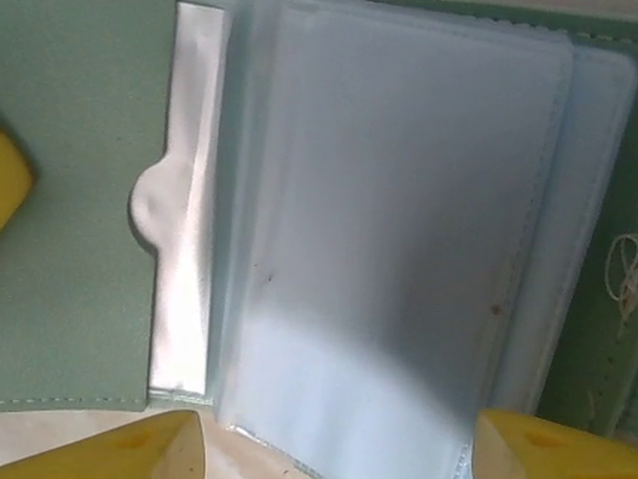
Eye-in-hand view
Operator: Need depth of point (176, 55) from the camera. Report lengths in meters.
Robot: 0.120 meters
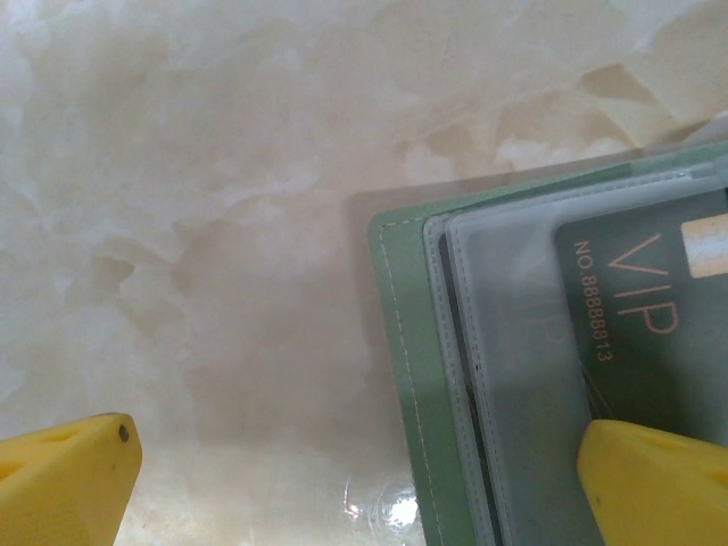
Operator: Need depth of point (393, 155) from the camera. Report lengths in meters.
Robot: 0.108 meters
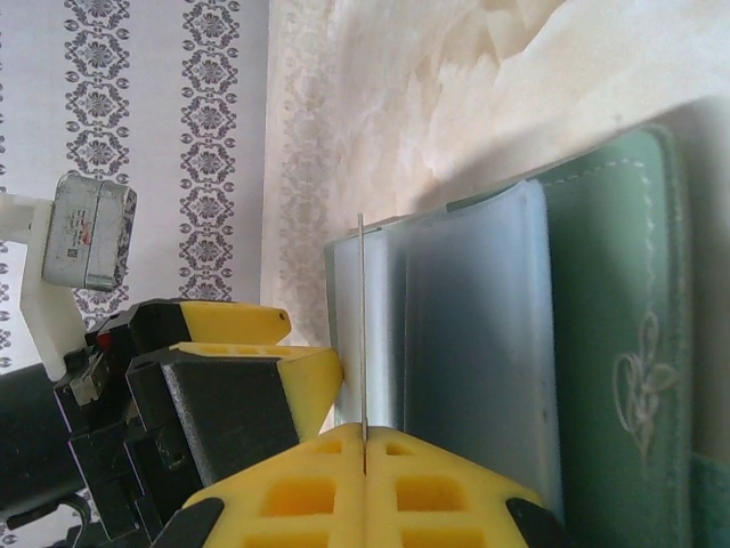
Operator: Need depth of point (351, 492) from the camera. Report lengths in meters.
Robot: 0.065 meters
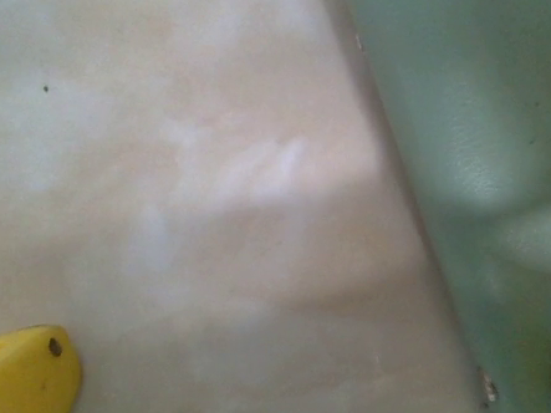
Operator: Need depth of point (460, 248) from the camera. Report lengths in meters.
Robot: 0.091 meters
